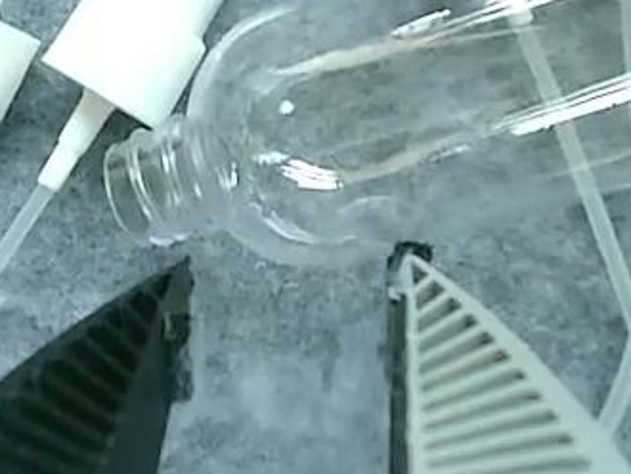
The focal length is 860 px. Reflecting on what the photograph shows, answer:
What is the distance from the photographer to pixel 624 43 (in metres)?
0.147

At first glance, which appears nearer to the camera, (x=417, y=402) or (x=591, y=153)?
(x=417, y=402)

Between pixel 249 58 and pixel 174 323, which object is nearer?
pixel 174 323

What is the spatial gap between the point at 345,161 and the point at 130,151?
0.121ft

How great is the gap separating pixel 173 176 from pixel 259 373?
3.8cm

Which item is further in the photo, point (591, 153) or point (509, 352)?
point (591, 153)

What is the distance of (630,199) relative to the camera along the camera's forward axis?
154mm

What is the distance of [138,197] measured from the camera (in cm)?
14.8

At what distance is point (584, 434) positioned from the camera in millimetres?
96

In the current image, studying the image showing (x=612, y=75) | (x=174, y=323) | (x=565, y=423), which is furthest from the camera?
(x=612, y=75)

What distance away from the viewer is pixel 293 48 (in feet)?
0.487

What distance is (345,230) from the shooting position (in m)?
0.151

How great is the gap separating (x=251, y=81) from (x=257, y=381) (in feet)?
0.173

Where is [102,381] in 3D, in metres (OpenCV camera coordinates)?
(-0.026, 0.018, 0.107)

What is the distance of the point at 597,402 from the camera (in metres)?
0.155

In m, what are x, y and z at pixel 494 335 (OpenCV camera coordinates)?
(0.023, 0.012, 0.115)

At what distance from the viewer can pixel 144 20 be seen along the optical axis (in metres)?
0.137

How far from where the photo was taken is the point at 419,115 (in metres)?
0.149

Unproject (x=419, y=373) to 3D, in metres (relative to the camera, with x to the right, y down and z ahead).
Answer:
(0.012, 0.016, 0.107)

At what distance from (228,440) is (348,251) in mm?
40

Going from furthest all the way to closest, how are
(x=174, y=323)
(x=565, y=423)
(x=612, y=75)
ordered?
(x=612, y=75)
(x=174, y=323)
(x=565, y=423)

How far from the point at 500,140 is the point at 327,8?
0.037m
